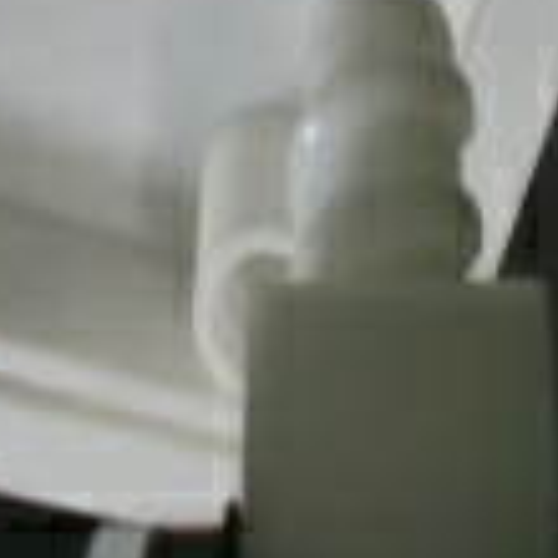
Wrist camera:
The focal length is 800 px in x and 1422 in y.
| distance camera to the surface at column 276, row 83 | 18.8 centimetres |
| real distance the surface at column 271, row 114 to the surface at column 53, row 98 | 5.0 centimetres |
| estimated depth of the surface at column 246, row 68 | 18.6 centimetres |
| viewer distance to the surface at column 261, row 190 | 19.0 centimetres |
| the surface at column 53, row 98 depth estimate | 18.9 centimetres |
